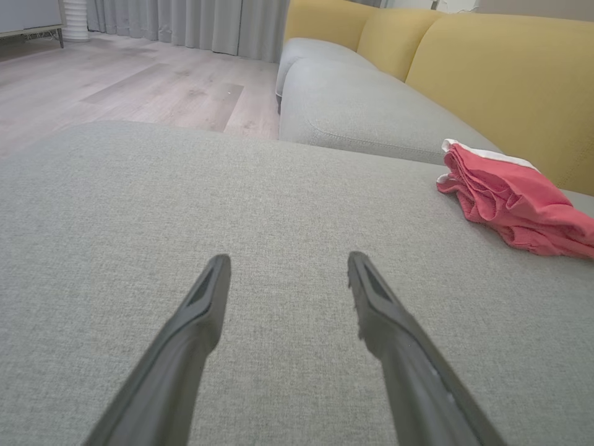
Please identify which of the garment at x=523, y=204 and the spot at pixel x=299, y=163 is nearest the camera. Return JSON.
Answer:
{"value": "garment at x=523, y=204"}
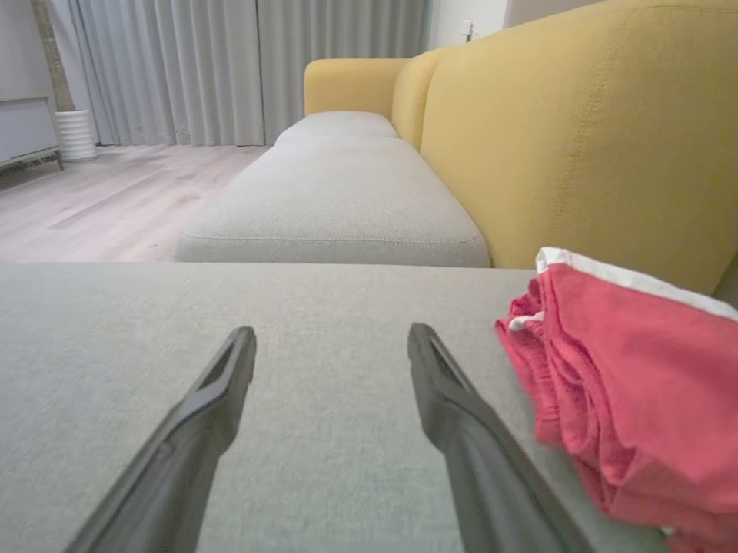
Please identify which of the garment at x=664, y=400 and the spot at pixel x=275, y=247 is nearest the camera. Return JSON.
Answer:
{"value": "garment at x=664, y=400"}
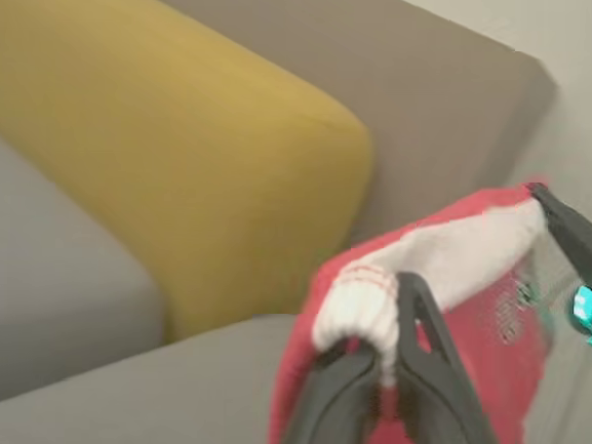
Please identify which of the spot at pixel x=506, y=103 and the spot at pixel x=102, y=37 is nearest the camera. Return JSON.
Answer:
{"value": "spot at pixel x=506, y=103"}
